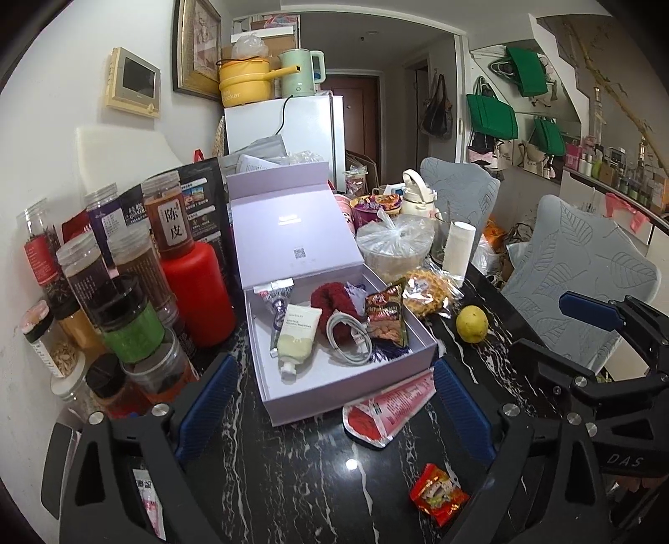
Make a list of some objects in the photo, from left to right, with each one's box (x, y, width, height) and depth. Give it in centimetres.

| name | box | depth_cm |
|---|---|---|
| clear plastic jar | [108, 223, 66, 92] | 22.1 |
| clear plastic jar | [121, 329, 78, 75] | 22.1 |
| clear plastic jar | [141, 170, 53, 89] | 27.2 |
| red plastic bottle | [161, 242, 75, 105] | 32.0 |
| yellow pot | [219, 58, 81, 50] | 75.1 |
| lavender gift box | [227, 162, 209, 264] | 48.8 |
| cream tube | [277, 304, 45, 73] | 35.6 |
| white coiled cable | [326, 310, 47, 56] | 34.3 |
| gray chair | [420, 157, 80, 101] | 70.9 |
| white paper roll | [442, 221, 34, 66] | 44.3 |
| yellow lemon | [456, 305, 32, 39] | 34.0 |

